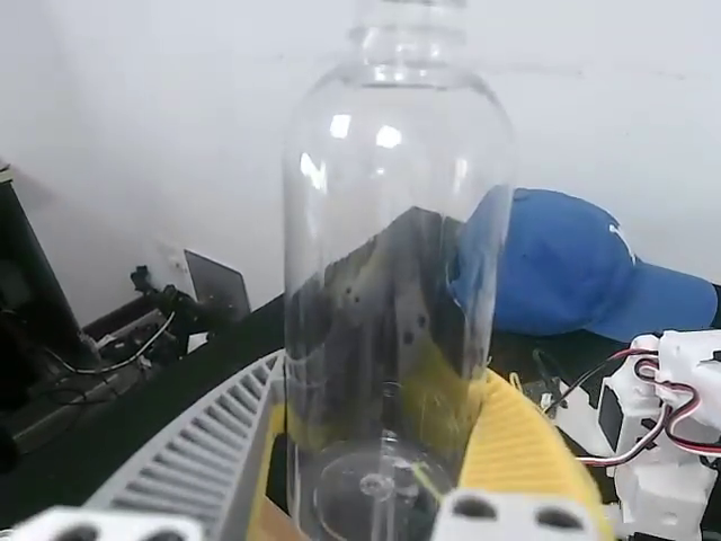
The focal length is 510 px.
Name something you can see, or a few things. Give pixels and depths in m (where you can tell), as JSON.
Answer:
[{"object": "bottle", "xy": [394, 282]}, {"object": "cap", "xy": [563, 271], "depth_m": 0.471}]

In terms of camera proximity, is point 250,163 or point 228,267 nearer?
point 250,163

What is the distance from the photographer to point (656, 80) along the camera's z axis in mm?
525

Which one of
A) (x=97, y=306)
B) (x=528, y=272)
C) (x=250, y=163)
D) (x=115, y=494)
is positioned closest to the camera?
(x=115, y=494)

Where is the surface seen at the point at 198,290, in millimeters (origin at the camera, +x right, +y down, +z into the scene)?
(-408, 74, 1415)

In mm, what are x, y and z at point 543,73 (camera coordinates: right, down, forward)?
(225, -216, 588)

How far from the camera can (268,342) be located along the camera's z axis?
560mm

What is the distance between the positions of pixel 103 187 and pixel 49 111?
239mm

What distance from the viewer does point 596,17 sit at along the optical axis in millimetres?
530

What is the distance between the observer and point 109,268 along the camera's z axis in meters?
1.572

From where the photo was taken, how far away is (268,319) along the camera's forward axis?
593mm

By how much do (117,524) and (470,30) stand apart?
65.7cm

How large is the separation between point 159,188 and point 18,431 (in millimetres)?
715

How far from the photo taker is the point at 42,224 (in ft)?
4.779

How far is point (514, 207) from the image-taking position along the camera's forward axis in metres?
0.497

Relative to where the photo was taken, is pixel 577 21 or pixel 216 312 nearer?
pixel 577 21

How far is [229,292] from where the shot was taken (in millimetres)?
1313

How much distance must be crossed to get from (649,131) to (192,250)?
107.6 cm
